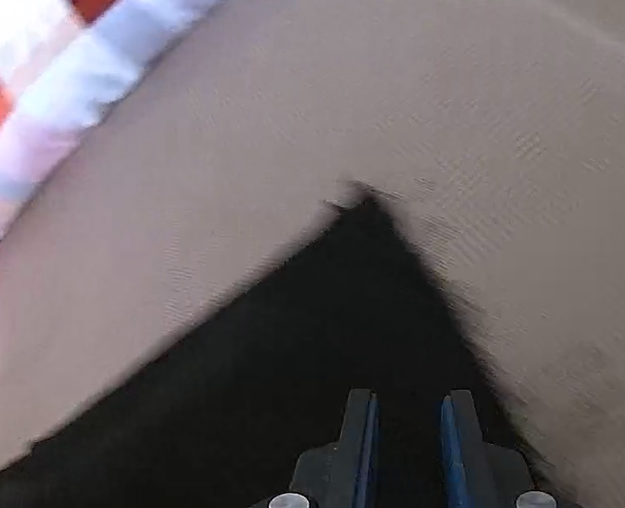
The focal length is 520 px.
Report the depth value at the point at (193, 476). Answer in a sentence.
Its depth is about 204 mm.
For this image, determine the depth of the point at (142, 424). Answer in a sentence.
That's 239 mm.
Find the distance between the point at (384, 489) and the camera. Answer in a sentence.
The point at (384, 489) sits about 157 mm away.
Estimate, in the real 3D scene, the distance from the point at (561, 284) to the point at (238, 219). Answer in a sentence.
My estimate is 176 mm.
